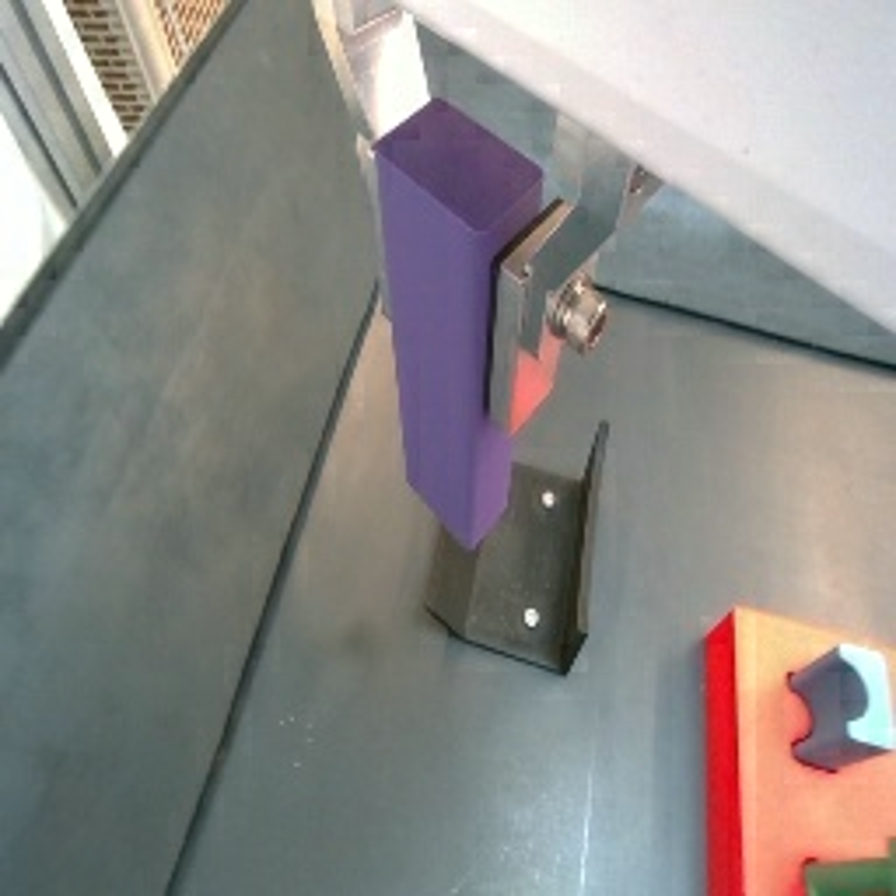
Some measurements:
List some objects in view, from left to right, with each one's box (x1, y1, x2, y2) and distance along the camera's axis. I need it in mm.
1. black metal bracket: [427, 424, 609, 676]; 412 mm
2. red board: [707, 609, 896, 896]; 310 mm
3. blue-gray plastic block: [791, 644, 896, 770]; 300 mm

